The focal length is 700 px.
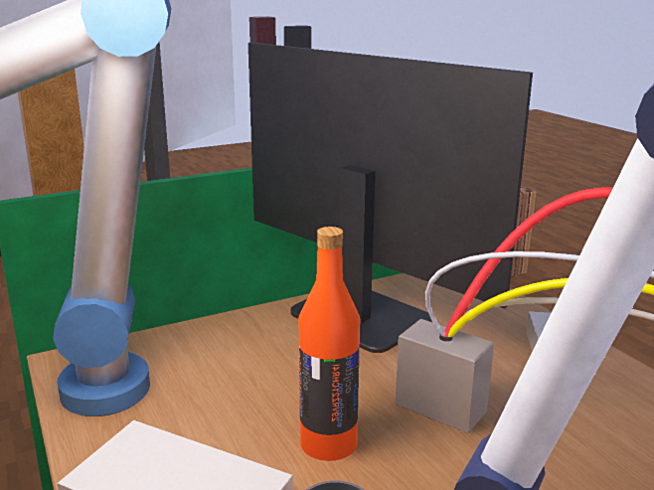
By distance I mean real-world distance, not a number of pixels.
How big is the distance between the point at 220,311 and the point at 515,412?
996 millimetres

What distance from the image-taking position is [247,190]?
4.821 feet

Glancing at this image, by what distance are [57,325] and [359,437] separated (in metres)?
0.432

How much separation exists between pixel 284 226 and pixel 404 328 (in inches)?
12.07

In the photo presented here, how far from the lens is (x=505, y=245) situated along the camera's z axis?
93.1cm

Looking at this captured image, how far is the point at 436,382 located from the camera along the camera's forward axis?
0.956 meters

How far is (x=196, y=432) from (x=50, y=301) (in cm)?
56.3

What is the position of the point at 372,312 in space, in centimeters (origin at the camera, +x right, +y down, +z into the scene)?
(8.1, 12.2, 125.7)

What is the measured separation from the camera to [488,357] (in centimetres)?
95.0

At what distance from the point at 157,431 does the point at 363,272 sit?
442mm

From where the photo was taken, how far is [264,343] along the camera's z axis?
3.847ft

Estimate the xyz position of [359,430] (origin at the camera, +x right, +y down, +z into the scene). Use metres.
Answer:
(0.044, 0.254, 0.957)

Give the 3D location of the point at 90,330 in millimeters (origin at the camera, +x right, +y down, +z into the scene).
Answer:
(-319, 116, 939)

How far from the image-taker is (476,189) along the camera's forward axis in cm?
101.5

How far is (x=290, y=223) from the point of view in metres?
1.316

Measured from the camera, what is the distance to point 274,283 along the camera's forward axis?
158.0 cm

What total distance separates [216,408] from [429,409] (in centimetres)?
30.3

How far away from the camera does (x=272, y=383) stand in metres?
1.063

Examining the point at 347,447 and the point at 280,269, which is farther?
the point at 280,269
